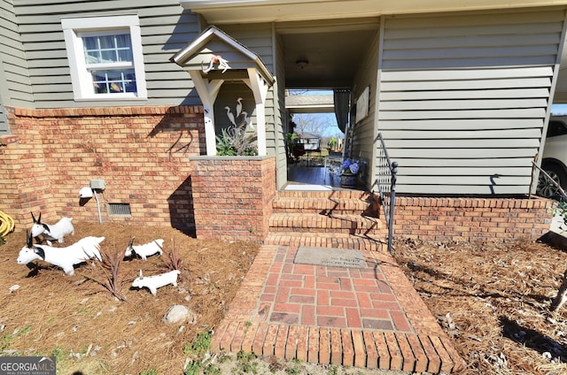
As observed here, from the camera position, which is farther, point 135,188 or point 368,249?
point 135,188

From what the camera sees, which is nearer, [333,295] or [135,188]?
[333,295]

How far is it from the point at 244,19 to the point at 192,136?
6.16 feet

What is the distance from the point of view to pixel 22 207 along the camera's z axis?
12.1 ft

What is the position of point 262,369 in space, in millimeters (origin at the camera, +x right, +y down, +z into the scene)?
(-132, 1158, 1559)

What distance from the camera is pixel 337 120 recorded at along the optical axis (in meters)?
8.42

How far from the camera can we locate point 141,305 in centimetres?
203

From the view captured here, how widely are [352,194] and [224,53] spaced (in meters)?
2.63

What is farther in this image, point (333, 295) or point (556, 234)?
point (556, 234)

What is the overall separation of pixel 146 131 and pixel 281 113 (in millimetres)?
2342

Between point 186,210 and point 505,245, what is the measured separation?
15.2 feet

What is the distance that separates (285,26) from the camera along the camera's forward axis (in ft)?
12.2

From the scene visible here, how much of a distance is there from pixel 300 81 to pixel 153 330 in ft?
22.9

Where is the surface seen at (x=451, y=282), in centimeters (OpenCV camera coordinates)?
(168, 95, 246)

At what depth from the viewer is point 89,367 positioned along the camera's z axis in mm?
1520

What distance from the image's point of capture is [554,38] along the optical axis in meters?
3.25

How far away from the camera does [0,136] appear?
343 cm

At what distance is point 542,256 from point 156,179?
536cm

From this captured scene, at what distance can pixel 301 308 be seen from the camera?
2025 mm

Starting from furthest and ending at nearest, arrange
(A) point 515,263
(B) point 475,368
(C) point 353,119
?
(C) point 353,119 > (A) point 515,263 > (B) point 475,368

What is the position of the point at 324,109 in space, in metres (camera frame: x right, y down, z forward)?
(1.97, -3.75, 11.71)

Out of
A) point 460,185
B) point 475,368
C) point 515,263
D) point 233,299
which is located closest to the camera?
point 475,368

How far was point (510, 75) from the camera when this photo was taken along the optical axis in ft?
11.2
